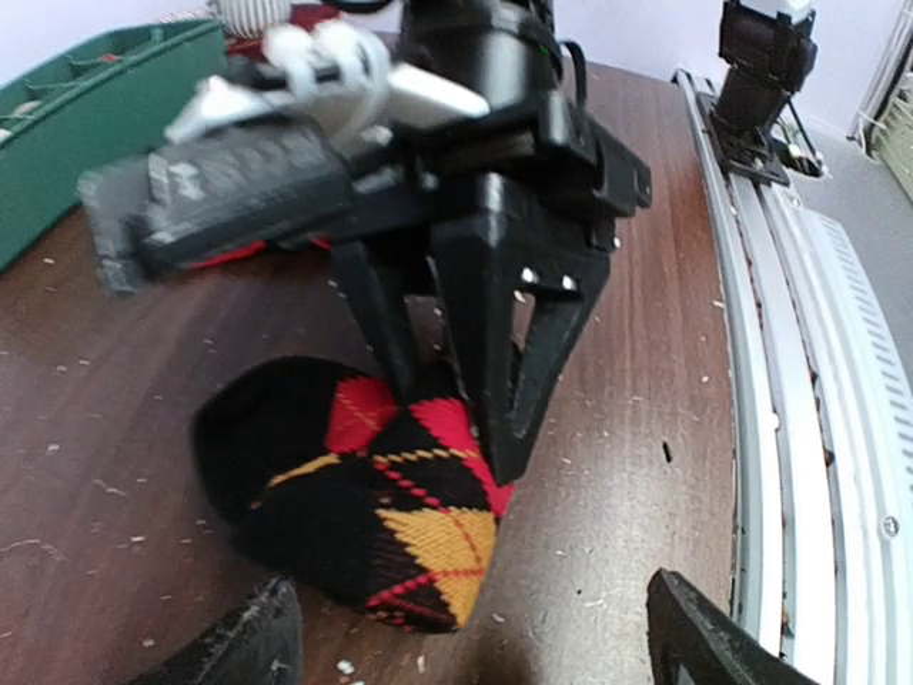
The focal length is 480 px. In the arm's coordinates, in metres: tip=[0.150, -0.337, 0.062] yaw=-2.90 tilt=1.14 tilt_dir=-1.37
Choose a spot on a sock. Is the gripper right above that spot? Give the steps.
Sock: at (357, 500)
Where the gripper would land: (469, 616)
Gap right in the image ≈ -0.029 m
Gap up in the image ≈ 0.026 m
Image right, in the arm's axes = (cos(yaw), sin(yaw)) = (cos(-2.90), sin(-2.90)) = (-0.971, -0.239)
Image up, in the arm's axes = (-sin(yaw), cos(yaw)) = (0.239, -0.971)
Move = gap right * image right + gap up * image up = -0.029 * (-0.971, -0.239) + 0.026 * (0.239, -0.971) = (0.034, -0.018) m
Goal = tip + move = (0.150, -0.337) + (0.034, -0.018) = (0.184, -0.355) m
Length of the move = sqrt(0.034^2 + (-0.018)^2) = 0.038 m
Lined up (within 0.02 m)? 0.038 >= 0.02, so no
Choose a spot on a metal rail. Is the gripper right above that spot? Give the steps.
Metal rail: at (778, 357)
Where the gripper would land: (469, 616)
Gap right in the image ≈ 0.165 m
Gap up in the image ≈ 0.121 m
Image right, in the arm's axes = (cos(yaw), sin(yaw)) = (cos(-2.90), sin(-2.90)) = (-0.971, -0.239)
Image up, in the arm's axes = (-sin(yaw), cos(yaw)) = (0.239, -0.971)
Move = gap right * image right + gap up * image up = 0.165 * (-0.971, -0.239) + 0.121 * (0.239, -0.971) = (-0.131, -0.157) m
Goal = tip + move = (0.150, -0.337) + (-0.131, -0.157) = (0.019, -0.494) m
Length of the move = sqrt((-0.131)^2 + (-0.157)^2) = 0.204 m
Lined up (within 0.02 m)? 0.204 >= 0.02, so no
